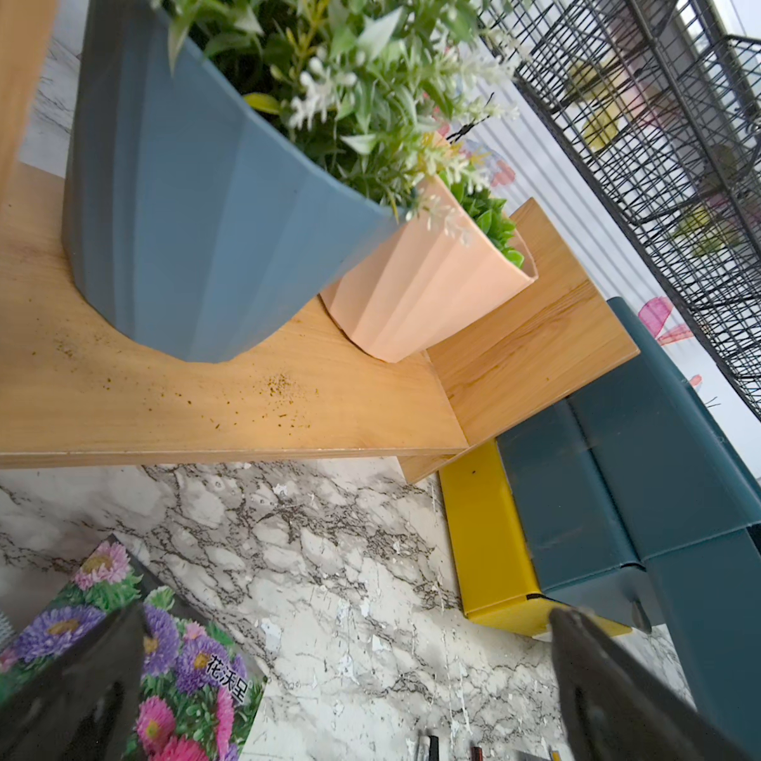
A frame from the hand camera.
Input: In the gripper's frame of reference, is the flower seed packet up or down from the jaws' axis, and how much? Use cm.
Output: down 12.2 cm
Input: How far must the jaws travel forward to reach the level of the flower seed packet? Use cm.
Output: around 6.1 cm
Input: My fingers vs the flower seed packet: how far apart, left to right? Use cm.
Output: left 6.7 cm
